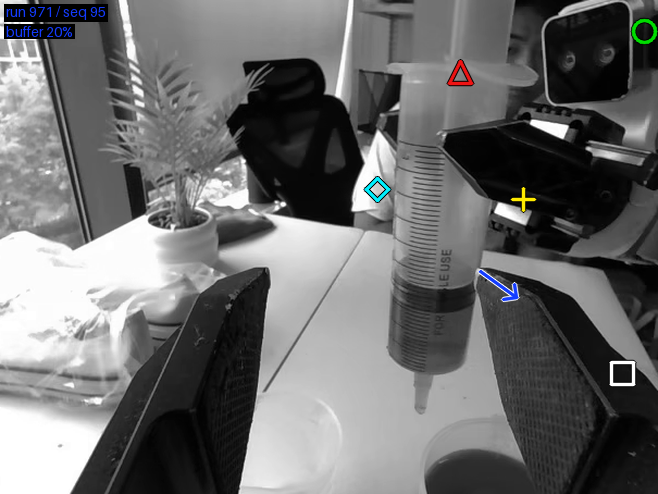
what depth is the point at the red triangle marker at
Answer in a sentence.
The camera sees the point at the red triangle marker at a depth of 14 cm.
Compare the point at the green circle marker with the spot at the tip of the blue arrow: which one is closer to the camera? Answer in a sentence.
Between the point at the green circle marker and the spot at the tip of the blue arrow, the lens is nearest to the spot at the tip of the blue arrow.
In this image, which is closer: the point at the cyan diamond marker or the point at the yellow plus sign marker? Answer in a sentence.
Between the point at the cyan diamond marker and the point at the yellow plus sign marker, the one closer to the camera is the point at the yellow plus sign marker.
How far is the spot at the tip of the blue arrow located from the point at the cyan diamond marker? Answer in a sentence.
distance from the spot at the tip of the blue arrow to the point at the cyan diamond marker is roughly 91 cm
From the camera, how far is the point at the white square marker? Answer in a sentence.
From where the picture was taken, the point at the white square marker is about 6 cm away.
